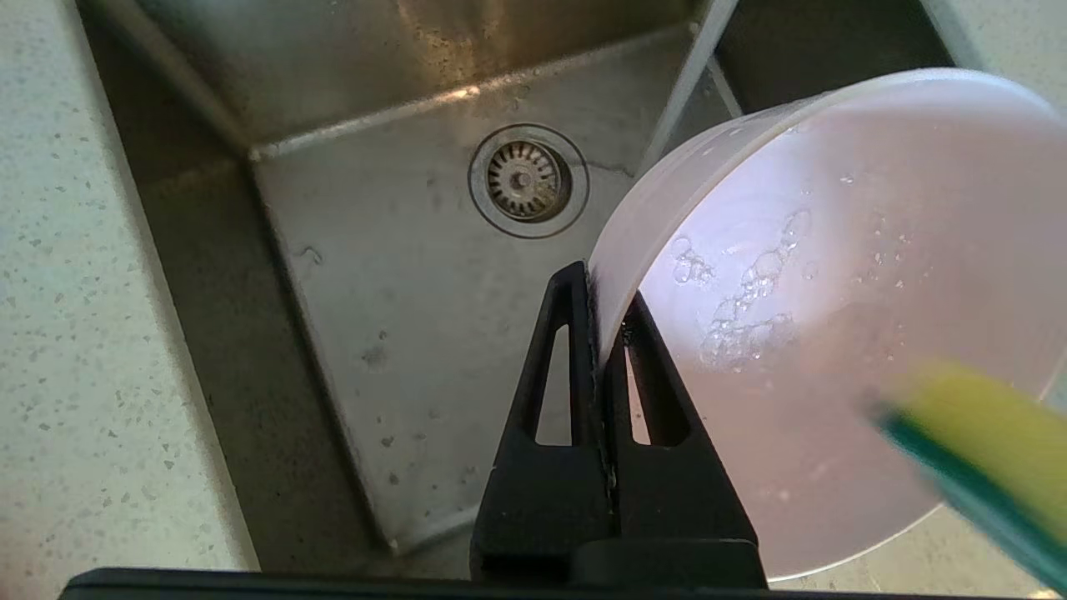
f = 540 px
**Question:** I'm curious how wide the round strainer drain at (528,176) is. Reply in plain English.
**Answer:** It measures about 4.6 inches.

